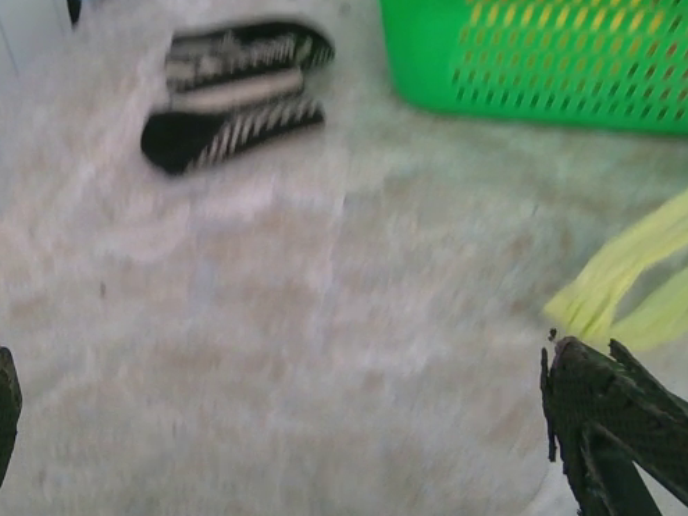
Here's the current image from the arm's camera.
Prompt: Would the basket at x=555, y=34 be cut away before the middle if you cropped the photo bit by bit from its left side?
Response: No

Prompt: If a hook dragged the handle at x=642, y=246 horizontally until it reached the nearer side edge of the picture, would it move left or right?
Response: Right

